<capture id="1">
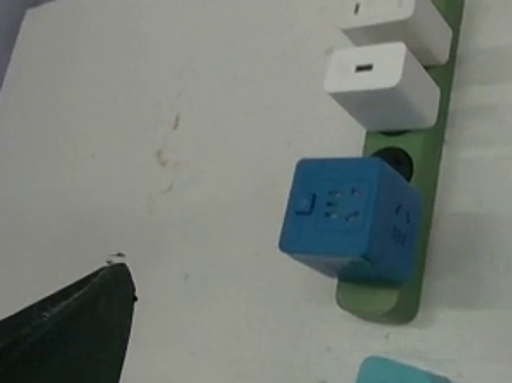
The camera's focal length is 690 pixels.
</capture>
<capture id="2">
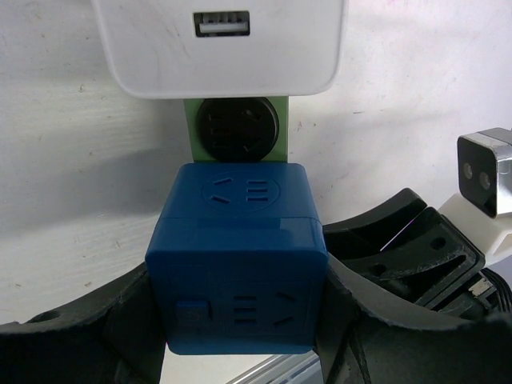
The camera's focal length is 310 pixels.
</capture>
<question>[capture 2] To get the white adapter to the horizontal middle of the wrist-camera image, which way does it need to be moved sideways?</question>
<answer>Right</answer>
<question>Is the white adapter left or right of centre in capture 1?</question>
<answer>Right</answer>
